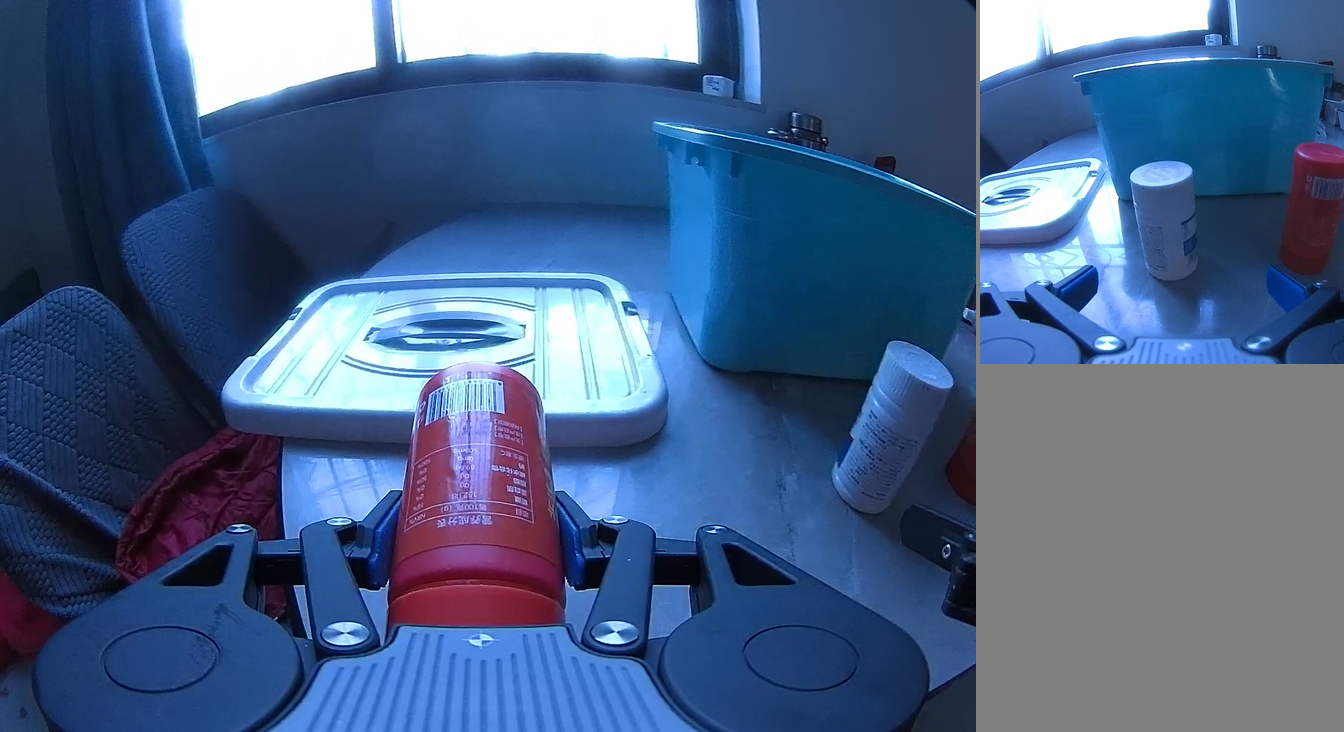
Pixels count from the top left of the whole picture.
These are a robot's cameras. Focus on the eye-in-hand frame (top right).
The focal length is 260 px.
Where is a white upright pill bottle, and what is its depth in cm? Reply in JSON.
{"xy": [1168, 219], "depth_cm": 18.3}
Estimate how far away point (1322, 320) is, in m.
0.068
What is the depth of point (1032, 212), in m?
0.304
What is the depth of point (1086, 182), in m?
0.373
